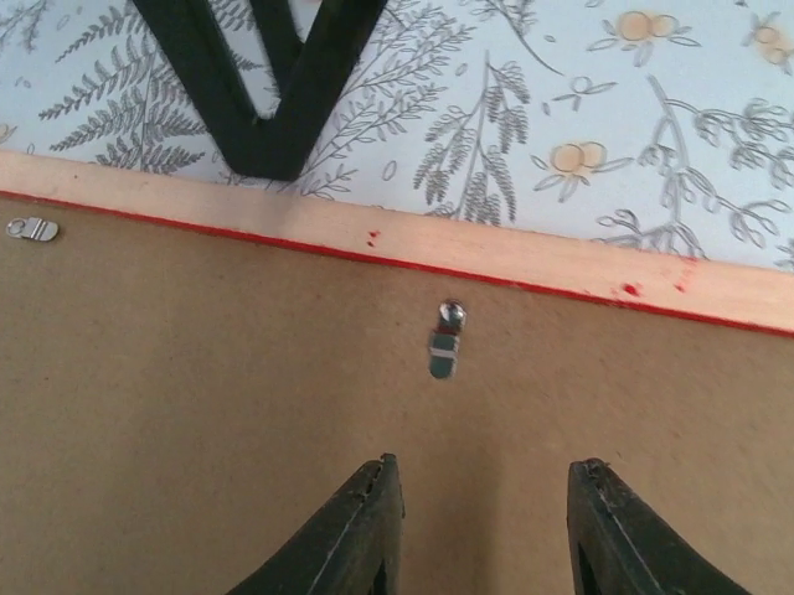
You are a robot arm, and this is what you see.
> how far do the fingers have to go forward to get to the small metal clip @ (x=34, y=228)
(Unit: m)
0.108 metres along the approach axis.
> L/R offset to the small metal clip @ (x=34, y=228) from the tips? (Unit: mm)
Maybe 160 millimetres to the left.
